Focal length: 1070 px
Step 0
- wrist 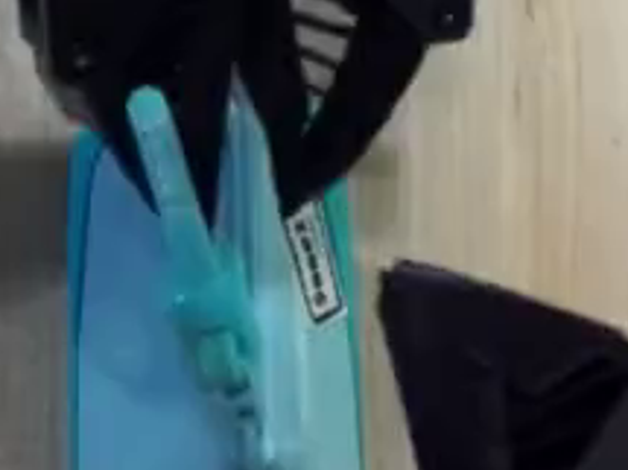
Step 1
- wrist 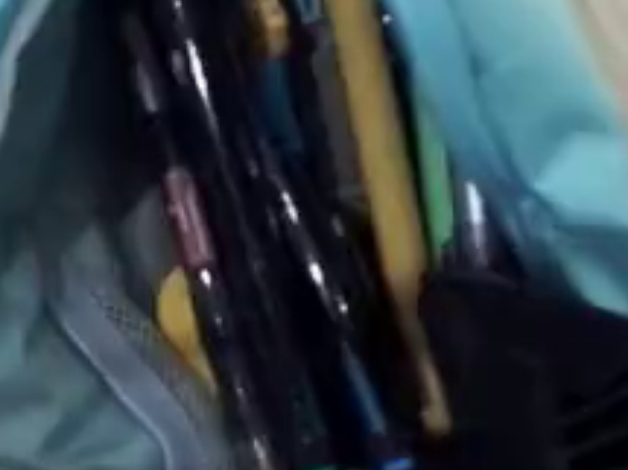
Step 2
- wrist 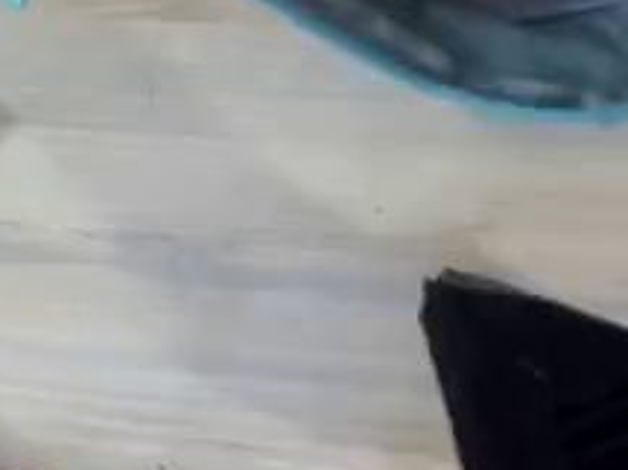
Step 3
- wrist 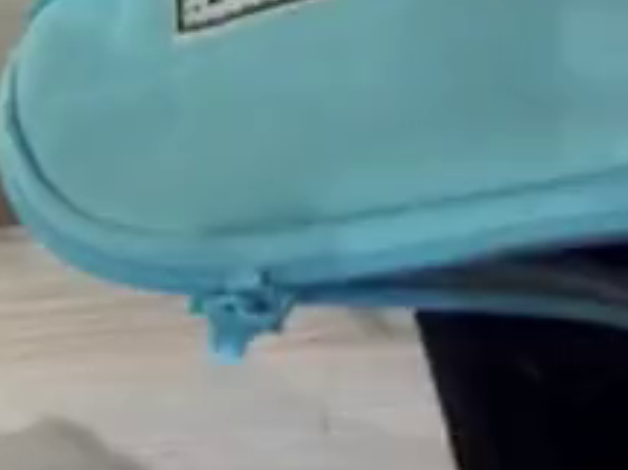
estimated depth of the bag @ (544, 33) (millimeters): 180
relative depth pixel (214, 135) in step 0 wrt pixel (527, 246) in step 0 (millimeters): -123
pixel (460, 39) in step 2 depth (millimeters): 283
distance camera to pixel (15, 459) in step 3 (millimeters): 328
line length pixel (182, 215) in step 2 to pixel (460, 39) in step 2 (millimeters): 165
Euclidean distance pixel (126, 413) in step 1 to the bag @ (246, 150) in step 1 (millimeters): 64
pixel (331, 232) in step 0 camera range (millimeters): 285
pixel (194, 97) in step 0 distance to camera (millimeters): 212
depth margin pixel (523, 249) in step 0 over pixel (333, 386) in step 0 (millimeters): 74
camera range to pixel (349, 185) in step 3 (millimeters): 174
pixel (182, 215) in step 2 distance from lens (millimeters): 415
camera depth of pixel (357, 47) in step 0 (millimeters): 224
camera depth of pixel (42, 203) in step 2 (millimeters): 419
